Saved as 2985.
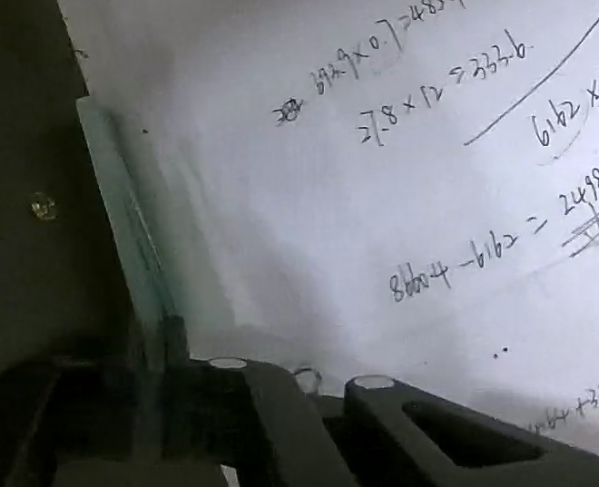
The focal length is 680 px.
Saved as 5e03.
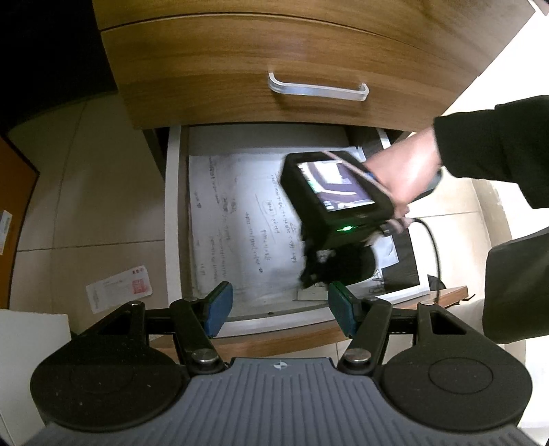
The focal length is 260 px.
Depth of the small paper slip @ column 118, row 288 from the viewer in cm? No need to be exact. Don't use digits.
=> forty-two centimetres
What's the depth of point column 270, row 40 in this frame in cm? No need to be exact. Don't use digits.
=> seventeen centimetres
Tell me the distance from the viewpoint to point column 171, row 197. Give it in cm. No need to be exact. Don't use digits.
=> twenty-eight centimetres
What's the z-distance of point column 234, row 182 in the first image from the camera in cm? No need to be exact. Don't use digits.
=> nineteen centimetres
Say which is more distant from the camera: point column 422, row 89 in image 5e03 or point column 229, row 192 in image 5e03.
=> point column 229, row 192 in image 5e03
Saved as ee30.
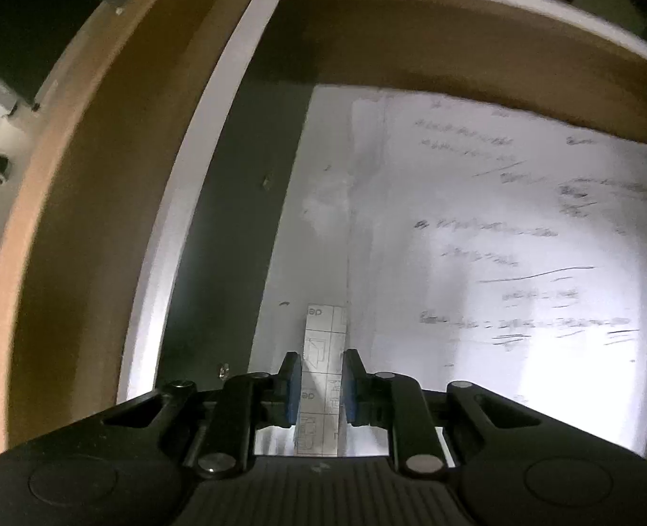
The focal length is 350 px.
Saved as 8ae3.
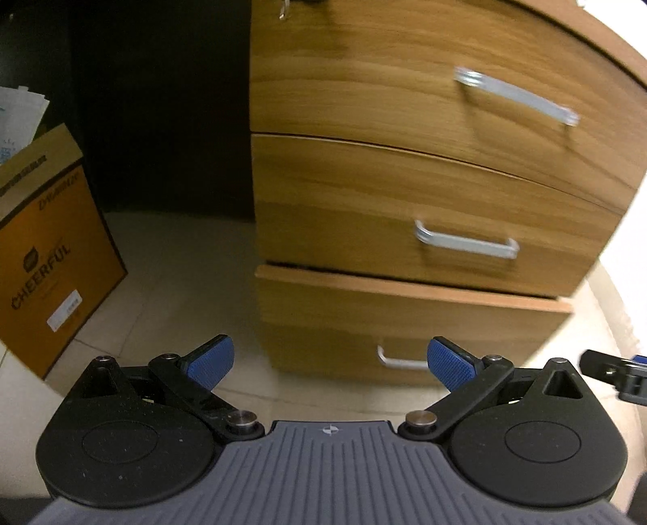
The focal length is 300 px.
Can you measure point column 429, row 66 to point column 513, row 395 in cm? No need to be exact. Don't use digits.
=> twenty centimetres
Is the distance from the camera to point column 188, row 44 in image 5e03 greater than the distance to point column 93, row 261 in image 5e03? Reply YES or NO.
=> NO
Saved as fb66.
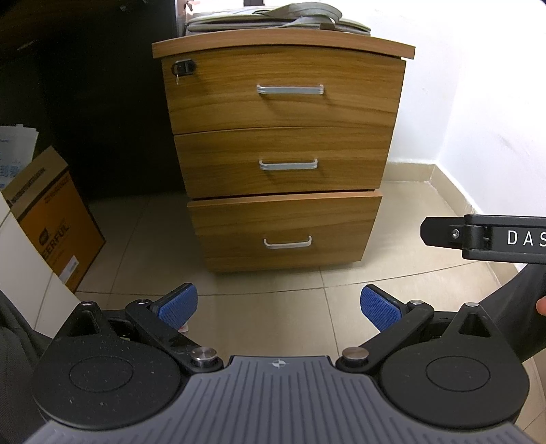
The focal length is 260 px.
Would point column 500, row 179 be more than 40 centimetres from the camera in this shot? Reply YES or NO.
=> YES
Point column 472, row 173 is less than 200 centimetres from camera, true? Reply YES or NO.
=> YES
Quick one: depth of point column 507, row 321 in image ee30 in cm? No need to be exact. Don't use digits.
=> nineteen centimetres
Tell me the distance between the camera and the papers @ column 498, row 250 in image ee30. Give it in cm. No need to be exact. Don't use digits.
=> twenty centimetres
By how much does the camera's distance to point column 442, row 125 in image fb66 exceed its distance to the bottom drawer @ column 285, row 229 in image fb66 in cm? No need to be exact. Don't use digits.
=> thirty-four centimetres
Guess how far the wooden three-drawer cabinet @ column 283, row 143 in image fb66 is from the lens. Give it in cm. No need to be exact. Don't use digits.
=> forty-three centimetres
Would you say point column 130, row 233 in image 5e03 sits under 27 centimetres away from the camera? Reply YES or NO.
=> NO
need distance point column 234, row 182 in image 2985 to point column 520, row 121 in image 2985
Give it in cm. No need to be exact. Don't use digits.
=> eight centimetres
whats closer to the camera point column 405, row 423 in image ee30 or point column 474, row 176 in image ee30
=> point column 405, row 423 in image ee30
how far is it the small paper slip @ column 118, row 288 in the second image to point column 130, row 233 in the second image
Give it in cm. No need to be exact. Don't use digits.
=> twelve centimetres
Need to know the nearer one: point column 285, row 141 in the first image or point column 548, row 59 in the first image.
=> point column 548, row 59 in the first image
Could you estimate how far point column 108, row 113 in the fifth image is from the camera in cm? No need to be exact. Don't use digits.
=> sixty-seven centimetres
